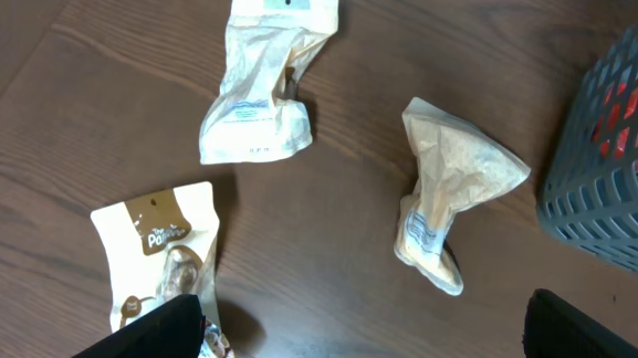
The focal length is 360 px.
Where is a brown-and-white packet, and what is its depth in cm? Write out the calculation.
Location: (160, 260)
Endpoints: (111, 302), (214, 284)
Span in the image = sqrt((214 - 111)**2 + (302 - 284)**2) = 105 px
Real span ~ 11.3 cm
Distance = focal length * real span / span in the image = 360 * 11.3 / 105 = 38.7 cm
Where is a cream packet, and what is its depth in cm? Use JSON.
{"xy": [261, 83], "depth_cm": 38.6}
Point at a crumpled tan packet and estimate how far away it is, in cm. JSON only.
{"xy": [449, 199], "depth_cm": 36.4}
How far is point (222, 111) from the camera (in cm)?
40.9
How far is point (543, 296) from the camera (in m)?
0.087
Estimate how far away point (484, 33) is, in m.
0.464
